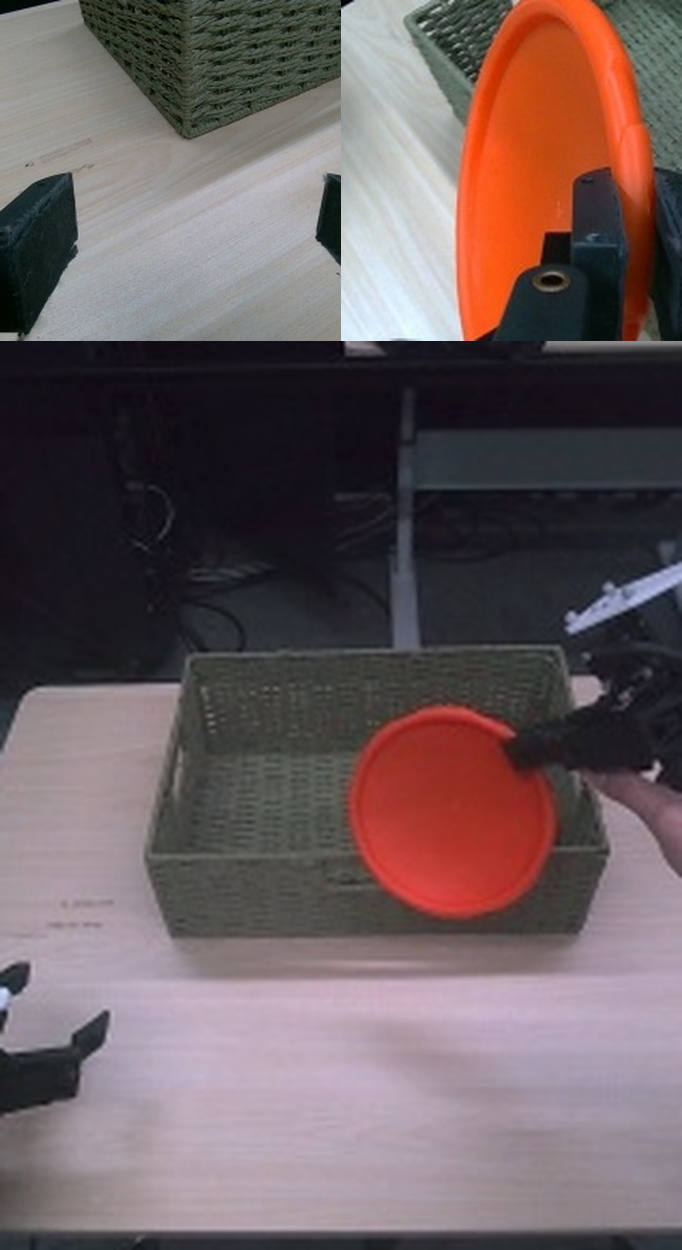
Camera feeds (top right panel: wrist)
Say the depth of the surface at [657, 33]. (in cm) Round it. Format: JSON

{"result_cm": 45}

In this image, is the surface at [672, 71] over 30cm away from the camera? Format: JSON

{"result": true}

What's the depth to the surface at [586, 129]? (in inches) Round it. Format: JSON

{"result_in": 7}

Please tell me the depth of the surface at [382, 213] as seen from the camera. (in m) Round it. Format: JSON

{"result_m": 0.43}

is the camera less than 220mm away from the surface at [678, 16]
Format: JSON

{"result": false}

